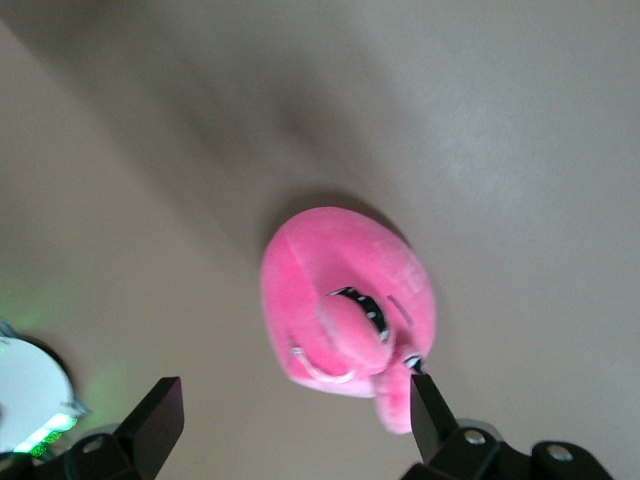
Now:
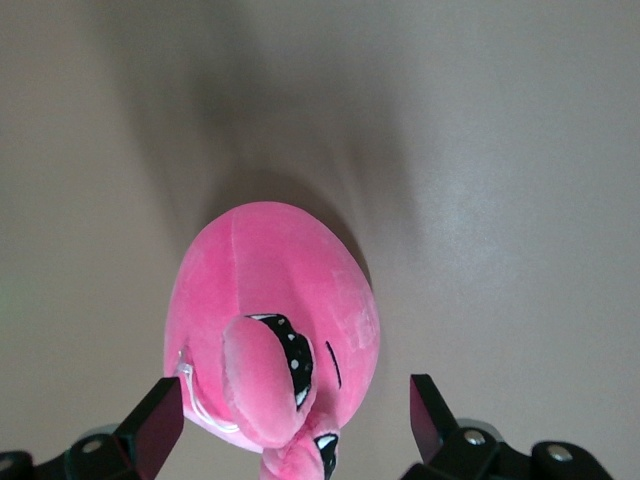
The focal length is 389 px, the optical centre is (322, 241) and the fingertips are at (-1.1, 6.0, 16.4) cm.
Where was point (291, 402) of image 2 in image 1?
[377, 338]
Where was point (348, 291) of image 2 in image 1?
[391, 254]
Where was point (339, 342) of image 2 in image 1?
[397, 293]
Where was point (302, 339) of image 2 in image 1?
[369, 299]
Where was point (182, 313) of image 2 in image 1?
[277, 314]
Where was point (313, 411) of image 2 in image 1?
[397, 345]
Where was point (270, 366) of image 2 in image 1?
[355, 319]
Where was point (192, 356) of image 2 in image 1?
[297, 341]
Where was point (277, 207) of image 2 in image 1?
[314, 212]
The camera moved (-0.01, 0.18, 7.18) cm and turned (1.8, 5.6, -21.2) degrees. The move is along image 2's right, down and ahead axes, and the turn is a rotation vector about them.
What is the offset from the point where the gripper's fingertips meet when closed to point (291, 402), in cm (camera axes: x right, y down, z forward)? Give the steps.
Same point in image 1: (377, 338)
Lens distortion: small
Without the rotation = (377, 338) rotated by (-1.8, -5.6, 21.2) degrees = (299, 357)
Shift in y = 357 - 402 = -45 px
Pixels from centre = 357 - 241 = 116 px
Depth = (focal length * move down - pixels from centre * move ahead) / shift = (389 * 0.18 - 116 * 7.18) / (-45) = (70.02 - 832.88) / (-45) = -762.86 / (-45) = 17.0 cm
Right of the camera = (x - centre x) * depth / focal length = (291 - 322) * 17.0 / 389 = -1.4 cm
Down from the camera = (y - centre y) * depth / focal length = (402 - 241) * 17.0 / 389 = 7.0 cm
From the fingertips = (right, down, depth) - fingertips = (-1.4, 7.0, 17.0) - (-1.1, 6.0, 16.4) = (-0.3, 1.0, 0.6) cm
Would closing now pinch that exact spot? maybe
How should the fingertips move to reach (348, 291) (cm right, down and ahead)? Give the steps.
Same point in image 1: (391, 254)
Lens distortion: small
Without the rotation = (391, 254) rotated by (-1.8, -5.6, 21.2) degrees = (342, 283)
Shift in y = 283 - 291 = -8 px, too small to triangulate
Depth ≈ 24.9 cm
Right of the camera = (x - centre x) * depth / focal length = (348 - 322) * 24.9 / 389 = 1.7 cm
Down from the camera = (y - centre y) * depth / focal length = (291 - 241) * 24.9 / 389 = 3.2 cm
From the fingertips = (right, down, depth) - fingertips = (1.7, 3.2, 24.9) - (-1.1, 6.0, 16.4) = (2.8, -2.8, 8.5) cm
Would closing now pinch that exact spot? no
